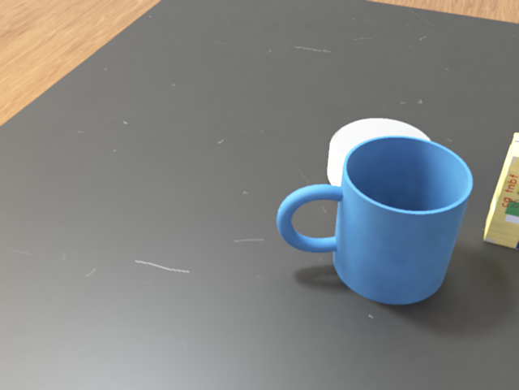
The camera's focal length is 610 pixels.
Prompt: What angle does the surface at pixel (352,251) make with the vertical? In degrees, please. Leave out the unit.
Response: 1

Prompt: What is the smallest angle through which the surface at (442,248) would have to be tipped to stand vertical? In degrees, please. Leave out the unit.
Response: 1

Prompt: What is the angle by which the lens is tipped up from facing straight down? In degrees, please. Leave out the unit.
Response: 50

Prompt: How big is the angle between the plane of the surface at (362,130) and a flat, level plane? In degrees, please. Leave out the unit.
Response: 0

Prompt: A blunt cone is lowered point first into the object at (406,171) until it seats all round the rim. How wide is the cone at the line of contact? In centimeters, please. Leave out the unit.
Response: 7.6

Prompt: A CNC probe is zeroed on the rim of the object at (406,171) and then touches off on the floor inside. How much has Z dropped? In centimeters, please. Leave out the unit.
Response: 7.7

